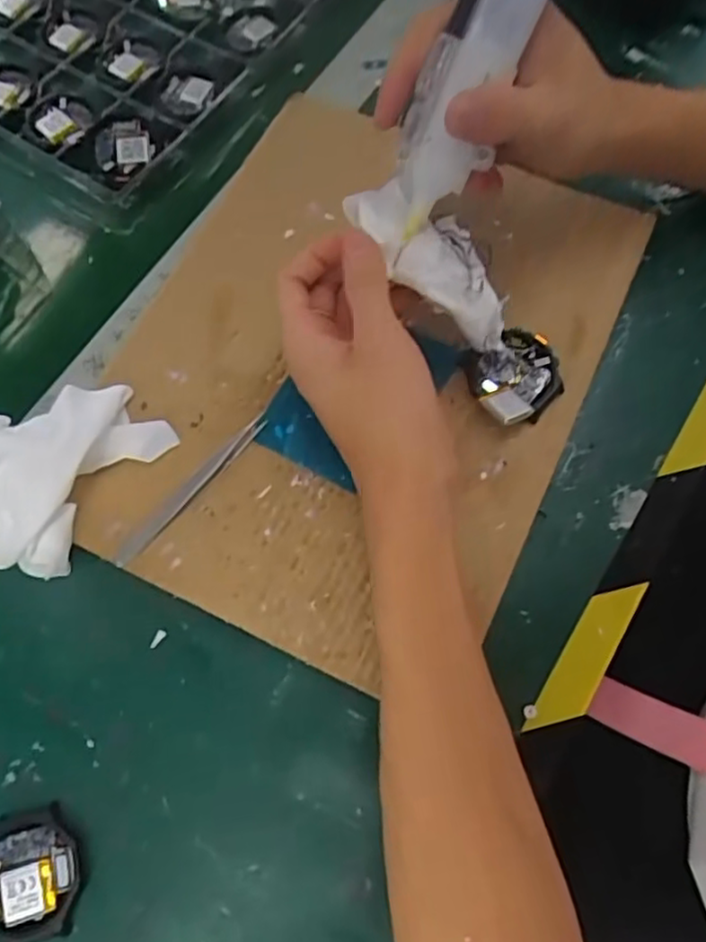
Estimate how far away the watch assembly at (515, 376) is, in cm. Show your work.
Edges: (477, 353), (533, 424)
Physical size across the line of sight ≈ 5.0 cm
Apparent size = √((533 − 477)² + (424 − 353)²) = 90 px
Focal length ≈ 690 px
Distance = focal length × physical size ÷ apparent size = 690 × 5.0 ÷ 90 = 38.3 cm
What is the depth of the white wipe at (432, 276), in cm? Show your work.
Edges: (346, 198), (503, 330)
Physical size across the line of sight ≈ 10.1 cm
Apparent size = √((503 − 346)² + (330 − 198)²) = 205 px
Distance = focal length × physical size ÷ apparent size = 690 × 10.1 ÷ 205 = 34.0 cm
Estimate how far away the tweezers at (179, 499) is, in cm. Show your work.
Edges: (264, 414), (114, 564)
Physical size across the line of sight ≈ 11.2 cm
Apparent size = √((264 − 114)² + (564 − 414)²) = 212 px
Distance = focal length × physical size ÷ apparent size = 690 × 11.2 ÷ 212 = 36.5 cm
